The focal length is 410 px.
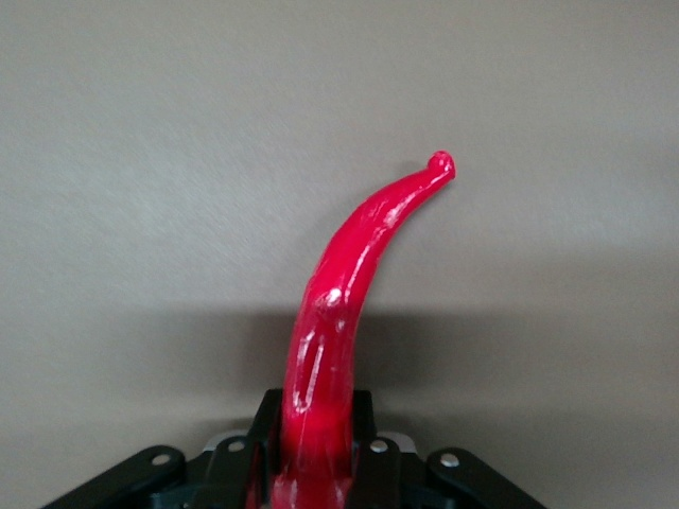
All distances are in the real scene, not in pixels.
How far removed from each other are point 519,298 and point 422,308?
43mm

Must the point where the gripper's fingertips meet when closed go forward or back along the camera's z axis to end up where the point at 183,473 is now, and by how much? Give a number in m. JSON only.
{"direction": "back", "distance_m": 0.054}

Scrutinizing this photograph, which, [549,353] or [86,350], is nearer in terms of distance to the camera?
[86,350]

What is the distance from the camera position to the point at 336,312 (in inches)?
5.29

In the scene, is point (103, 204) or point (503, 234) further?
point (503, 234)

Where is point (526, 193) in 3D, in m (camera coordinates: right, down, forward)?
(0.080, -0.028, 0.177)

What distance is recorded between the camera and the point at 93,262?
0.497 feet

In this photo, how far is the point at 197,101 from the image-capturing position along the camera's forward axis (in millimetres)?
159

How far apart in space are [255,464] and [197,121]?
0.124m

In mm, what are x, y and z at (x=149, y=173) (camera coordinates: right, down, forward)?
(-74, -33, 156)

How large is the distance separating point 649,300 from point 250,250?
17.8cm

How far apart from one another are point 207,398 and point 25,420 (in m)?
0.063

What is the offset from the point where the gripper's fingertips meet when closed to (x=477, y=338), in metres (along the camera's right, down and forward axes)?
(0.067, -0.029, 0.007)

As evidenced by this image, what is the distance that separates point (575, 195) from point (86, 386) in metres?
0.213

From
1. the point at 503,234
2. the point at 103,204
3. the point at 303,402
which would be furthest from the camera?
the point at 503,234

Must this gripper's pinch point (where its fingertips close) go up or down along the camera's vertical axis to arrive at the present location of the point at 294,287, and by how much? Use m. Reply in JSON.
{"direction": "up", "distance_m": 0.051}

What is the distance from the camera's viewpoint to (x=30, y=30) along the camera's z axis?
0.152 metres

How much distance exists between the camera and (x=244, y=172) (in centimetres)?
16.1

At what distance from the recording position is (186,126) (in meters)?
0.159

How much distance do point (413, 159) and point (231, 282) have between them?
0.088 meters

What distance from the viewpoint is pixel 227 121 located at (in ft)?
0.528

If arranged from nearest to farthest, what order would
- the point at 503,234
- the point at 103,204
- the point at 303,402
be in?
the point at 303,402 → the point at 103,204 → the point at 503,234

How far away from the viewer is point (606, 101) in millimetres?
185

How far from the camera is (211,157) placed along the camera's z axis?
15.9cm

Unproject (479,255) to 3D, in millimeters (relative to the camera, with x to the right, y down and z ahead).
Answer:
(57, -2, 173)

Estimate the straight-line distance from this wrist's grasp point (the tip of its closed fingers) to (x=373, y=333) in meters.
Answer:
0.040
